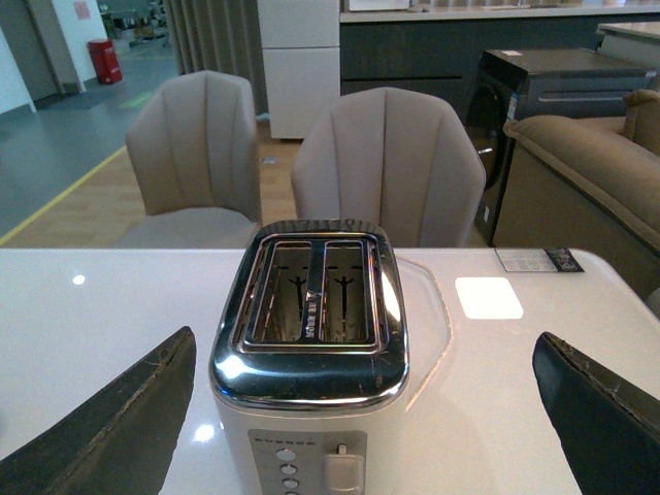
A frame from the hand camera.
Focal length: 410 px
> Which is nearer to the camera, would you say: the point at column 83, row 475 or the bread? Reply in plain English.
The camera can't see the bread from here.
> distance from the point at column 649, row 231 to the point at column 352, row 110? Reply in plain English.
About 31.4 inches, straight-line.
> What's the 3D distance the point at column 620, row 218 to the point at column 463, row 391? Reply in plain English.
Approximately 34.9 inches.
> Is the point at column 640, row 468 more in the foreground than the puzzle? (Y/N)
No puzzle in view, so I can't say.
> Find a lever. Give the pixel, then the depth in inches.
column 342, row 469, 11.7 inches
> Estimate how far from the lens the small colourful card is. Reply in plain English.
I don't see the small colourful card anywhere in the frame.
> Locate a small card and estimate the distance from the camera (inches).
column 541, row 259, 28.5 inches
